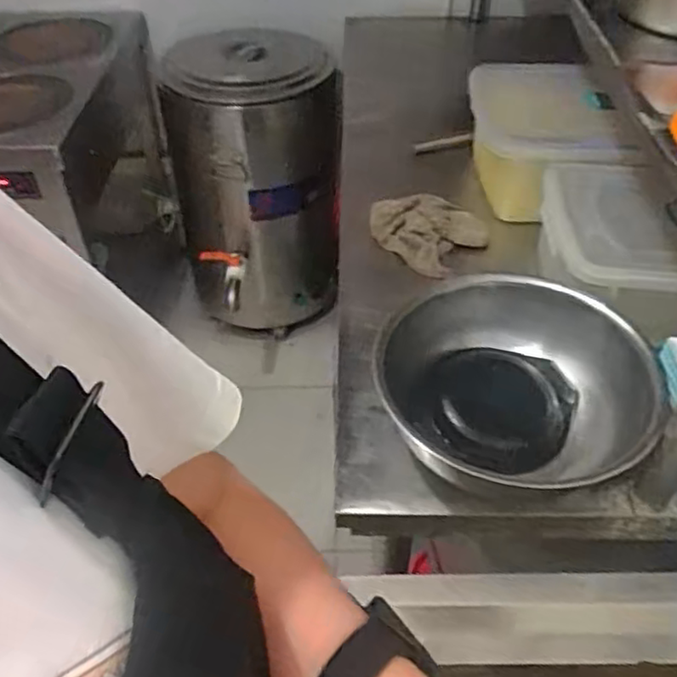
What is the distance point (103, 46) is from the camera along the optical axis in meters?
1.976

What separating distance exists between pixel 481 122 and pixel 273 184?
67.0 centimetres

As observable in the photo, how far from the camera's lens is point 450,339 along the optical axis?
851 mm

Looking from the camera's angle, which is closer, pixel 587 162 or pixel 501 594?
pixel 501 594

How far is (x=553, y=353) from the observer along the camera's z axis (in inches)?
31.64

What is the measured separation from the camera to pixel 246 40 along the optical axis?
1705 millimetres

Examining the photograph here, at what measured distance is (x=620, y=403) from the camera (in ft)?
2.522

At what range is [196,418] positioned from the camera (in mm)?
318

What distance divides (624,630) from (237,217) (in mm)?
1384

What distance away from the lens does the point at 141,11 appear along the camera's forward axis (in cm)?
190.2

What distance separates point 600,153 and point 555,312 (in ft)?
1.009

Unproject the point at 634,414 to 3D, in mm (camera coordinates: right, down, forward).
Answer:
(338, 87, 758)

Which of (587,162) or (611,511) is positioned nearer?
(611,511)

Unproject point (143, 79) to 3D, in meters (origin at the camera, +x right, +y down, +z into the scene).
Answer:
(-0.599, -0.794, 2.032)

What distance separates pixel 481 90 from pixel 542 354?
55.8cm

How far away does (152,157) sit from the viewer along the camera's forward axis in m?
2.098

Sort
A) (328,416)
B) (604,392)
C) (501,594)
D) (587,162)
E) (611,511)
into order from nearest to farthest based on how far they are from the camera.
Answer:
(501,594), (611,511), (604,392), (587,162), (328,416)

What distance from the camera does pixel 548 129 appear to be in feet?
3.398

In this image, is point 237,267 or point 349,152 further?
point 237,267

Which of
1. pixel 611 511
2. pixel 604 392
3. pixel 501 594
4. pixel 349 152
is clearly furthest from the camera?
pixel 349 152

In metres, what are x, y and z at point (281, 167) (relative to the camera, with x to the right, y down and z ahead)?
(-0.139, -0.420, 1.632)

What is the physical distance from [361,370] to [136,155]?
1575 millimetres

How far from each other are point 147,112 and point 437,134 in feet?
3.919
